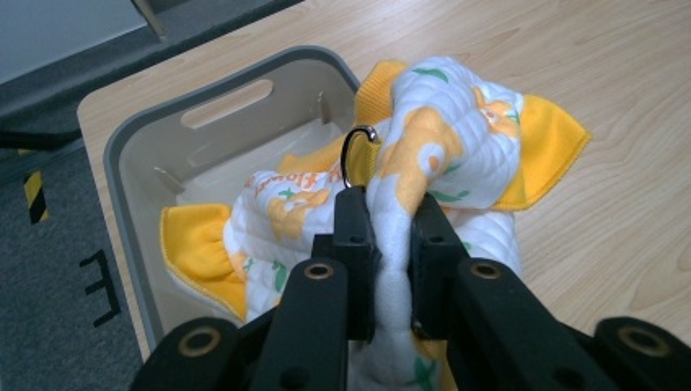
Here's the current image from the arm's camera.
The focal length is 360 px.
- Quick one: how much further out is the yellow-black floor marking seen at (35, 196) than the surface at (561, 272)?
A) 77.5 cm B) 147.9 cm C) 282.3 cm D) 40.6 cm
- A
- From the camera, how far is the grey plastic bin seen at (137, 139)?
A) 17.8 cm B) 28.0 cm C) 43.9 cm D) 11.4 cm
- B
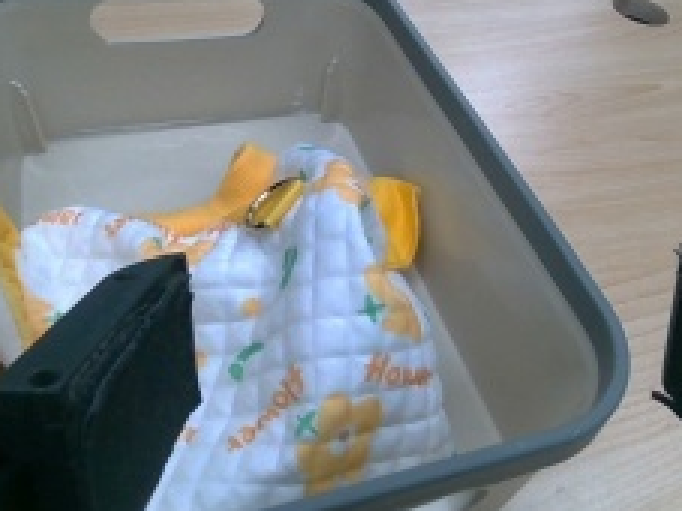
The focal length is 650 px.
- Quick one: how much further out is the grey plastic bin seen at (569, 302) than the surface at (85, 497)?
A) 7.2 cm B) 3.7 cm C) 14.0 cm
- C
- From the camera, how far is the crumpled white quilted cloth seen at (307, 347)?
A) 39.0 cm B) 18.6 cm C) 8.8 cm
- B
